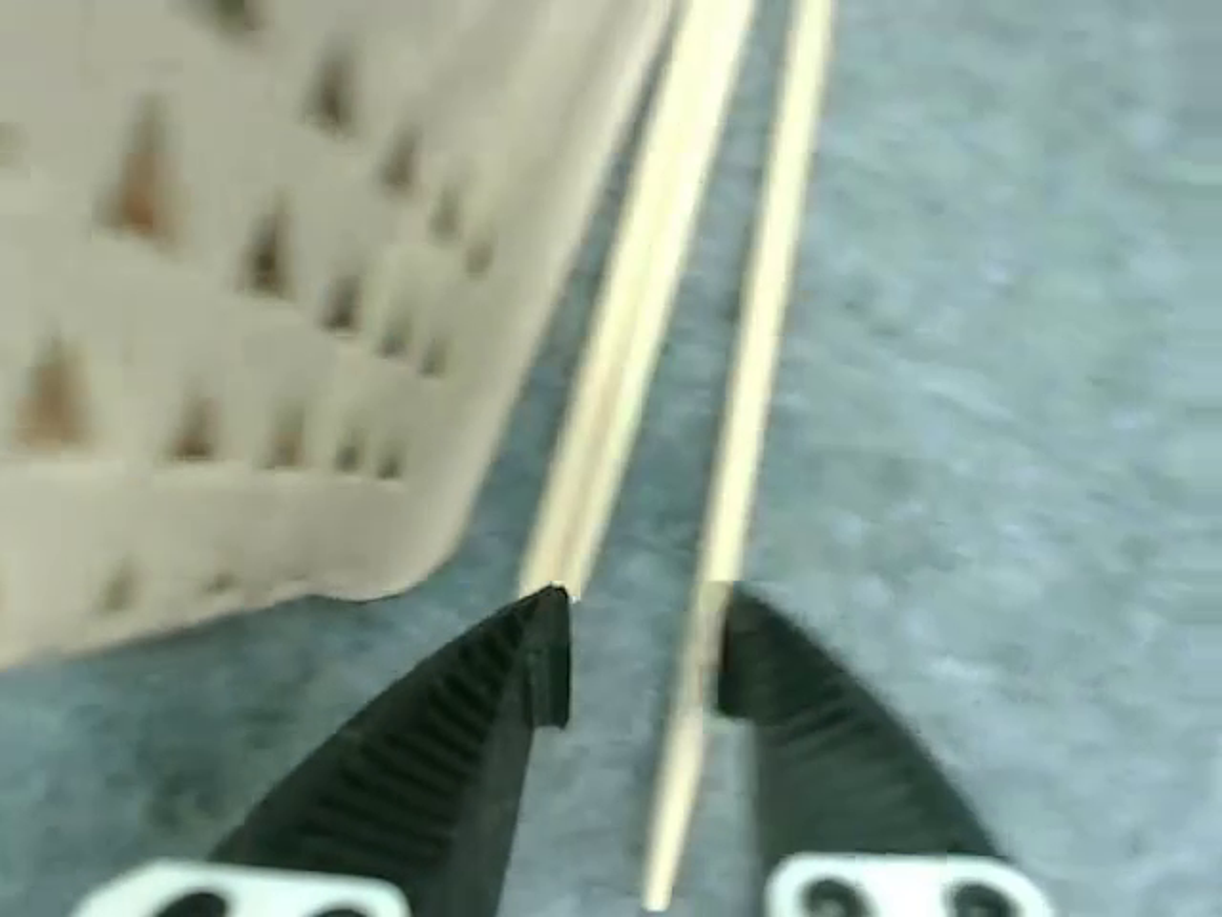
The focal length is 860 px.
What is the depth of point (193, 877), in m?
0.074
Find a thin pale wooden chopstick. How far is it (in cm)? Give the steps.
Position in the image: (655, 228)
Opposite edges: (604, 288), (666, 305)
Apparent size = sqrt((666 - 604)^2 + (305 - 288)^2) = 64 px
Real size: about 1.2 cm
Distance = focal length * real size / apparent size = 860 * 1.2 / 64 = 16.1 cm
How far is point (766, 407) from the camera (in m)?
0.153
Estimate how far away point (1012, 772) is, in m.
0.143
